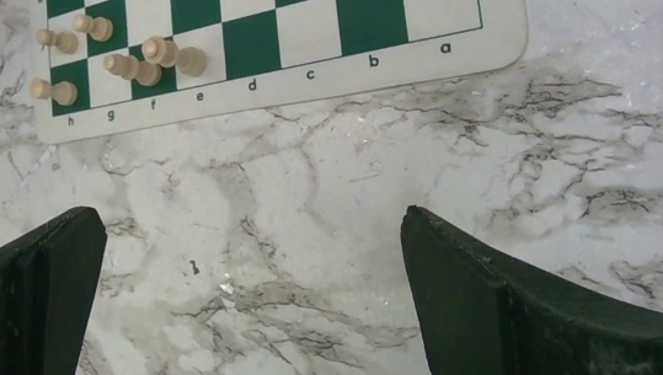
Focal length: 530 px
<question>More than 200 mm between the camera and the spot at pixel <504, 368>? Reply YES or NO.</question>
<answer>NO</answer>
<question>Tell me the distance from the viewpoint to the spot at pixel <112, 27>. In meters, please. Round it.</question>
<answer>0.35 m, roughly.</answer>
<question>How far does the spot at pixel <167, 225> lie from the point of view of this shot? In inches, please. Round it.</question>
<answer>13 in from the camera.</answer>
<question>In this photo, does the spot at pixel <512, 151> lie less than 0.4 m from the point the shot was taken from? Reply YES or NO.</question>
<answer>YES</answer>
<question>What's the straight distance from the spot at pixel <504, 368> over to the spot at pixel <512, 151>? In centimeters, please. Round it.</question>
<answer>20 cm</answer>
